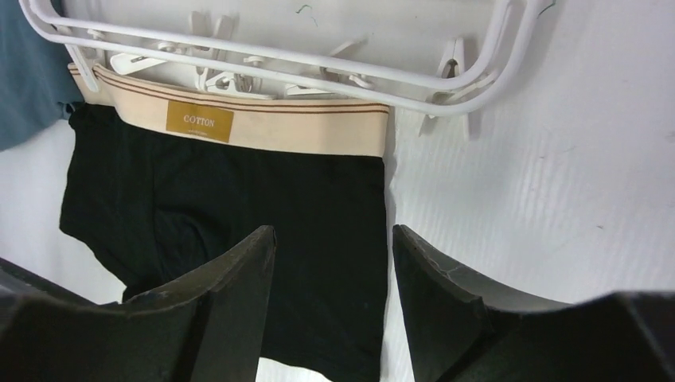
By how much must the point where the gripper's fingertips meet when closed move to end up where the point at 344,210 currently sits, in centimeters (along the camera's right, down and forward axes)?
(0.7, -0.5, 8.0)

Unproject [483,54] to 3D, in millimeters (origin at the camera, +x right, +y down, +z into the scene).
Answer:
(68, -64, 158)

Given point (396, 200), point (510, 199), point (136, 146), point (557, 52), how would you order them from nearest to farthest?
point (557, 52) → point (510, 199) → point (396, 200) → point (136, 146)

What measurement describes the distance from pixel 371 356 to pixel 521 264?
0.123 meters

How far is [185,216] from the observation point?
28.8cm

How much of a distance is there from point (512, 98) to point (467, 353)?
0.515ft

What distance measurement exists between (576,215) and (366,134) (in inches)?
4.82

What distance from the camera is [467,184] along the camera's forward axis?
0.655 feet

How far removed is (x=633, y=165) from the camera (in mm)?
167

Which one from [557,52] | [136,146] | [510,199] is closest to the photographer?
[557,52]

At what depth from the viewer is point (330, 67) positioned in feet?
0.622

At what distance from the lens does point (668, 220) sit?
0.166m

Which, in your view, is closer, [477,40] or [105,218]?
[477,40]

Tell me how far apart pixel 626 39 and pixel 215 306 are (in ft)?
0.675

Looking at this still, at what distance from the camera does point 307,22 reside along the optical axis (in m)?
0.219

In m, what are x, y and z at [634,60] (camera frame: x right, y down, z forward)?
(0.139, -0.062, 0.159)

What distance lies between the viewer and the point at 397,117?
20.8 cm

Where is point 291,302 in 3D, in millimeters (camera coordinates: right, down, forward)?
(-34, 85, 266)

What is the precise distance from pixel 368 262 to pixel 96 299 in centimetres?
33.8

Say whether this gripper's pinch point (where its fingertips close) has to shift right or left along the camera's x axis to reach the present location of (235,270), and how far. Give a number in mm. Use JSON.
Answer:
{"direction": "left", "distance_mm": 26}

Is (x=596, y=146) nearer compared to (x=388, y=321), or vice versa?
(x=596, y=146)

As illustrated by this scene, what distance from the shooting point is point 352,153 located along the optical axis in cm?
21.6

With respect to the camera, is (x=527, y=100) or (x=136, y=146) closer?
(x=527, y=100)

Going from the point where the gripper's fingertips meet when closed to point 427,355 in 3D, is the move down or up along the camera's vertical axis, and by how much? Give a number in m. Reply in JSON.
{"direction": "down", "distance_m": 0.029}

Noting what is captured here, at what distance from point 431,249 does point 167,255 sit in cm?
27.2

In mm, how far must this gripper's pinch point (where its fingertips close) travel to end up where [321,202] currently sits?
87

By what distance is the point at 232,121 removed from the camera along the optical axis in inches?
9.86
